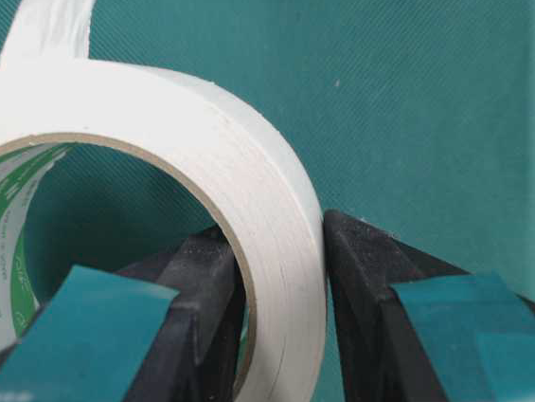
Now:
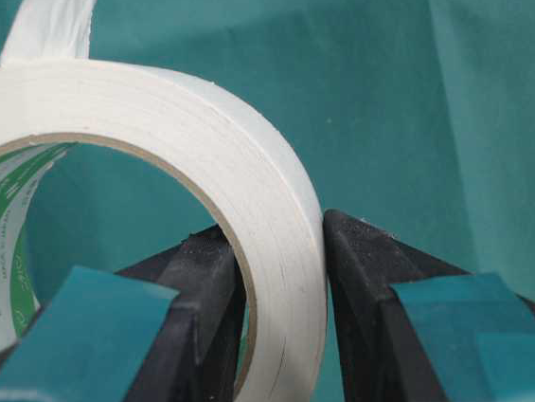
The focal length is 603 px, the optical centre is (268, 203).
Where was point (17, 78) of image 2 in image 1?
moved
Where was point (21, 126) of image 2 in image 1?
moved
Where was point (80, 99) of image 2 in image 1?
moved
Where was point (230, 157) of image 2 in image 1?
moved
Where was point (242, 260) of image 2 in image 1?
moved
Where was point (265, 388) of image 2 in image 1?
moved
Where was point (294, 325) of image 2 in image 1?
moved
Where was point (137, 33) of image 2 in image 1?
out of view
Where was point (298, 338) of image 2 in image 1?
moved
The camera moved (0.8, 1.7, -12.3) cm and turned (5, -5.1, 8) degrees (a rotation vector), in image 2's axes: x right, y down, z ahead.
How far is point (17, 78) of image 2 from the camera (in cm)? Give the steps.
Same point in image 1: it moved, so can't triangulate
Depth by eye: about 11.5 cm
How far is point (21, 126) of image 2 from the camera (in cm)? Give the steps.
Same point in image 1: it moved, so can't triangulate
Depth by eye: about 11.6 cm
